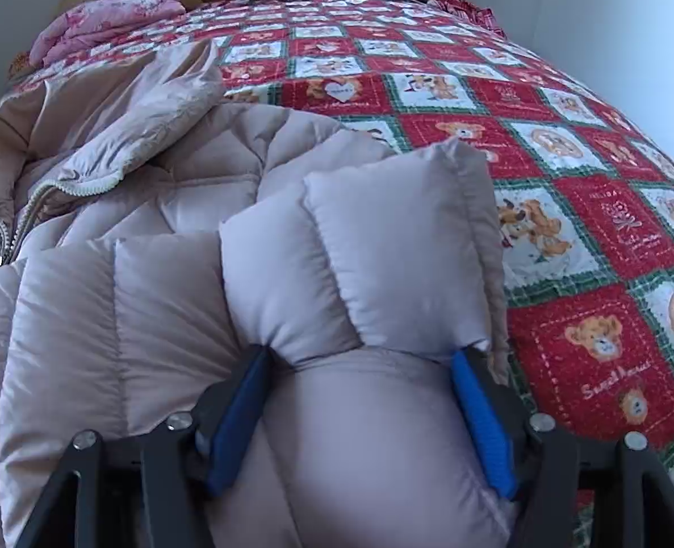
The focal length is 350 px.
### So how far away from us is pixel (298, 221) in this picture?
Depth: 0.102 metres.

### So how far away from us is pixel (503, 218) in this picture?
Depth: 0.181 metres.

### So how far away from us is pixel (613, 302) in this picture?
Depth: 0.139 metres.

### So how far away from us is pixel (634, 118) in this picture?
Depth: 0.857 metres.

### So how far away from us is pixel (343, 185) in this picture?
Depth: 0.102 metres.

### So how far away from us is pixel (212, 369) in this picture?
Depth: 0.096 metres.

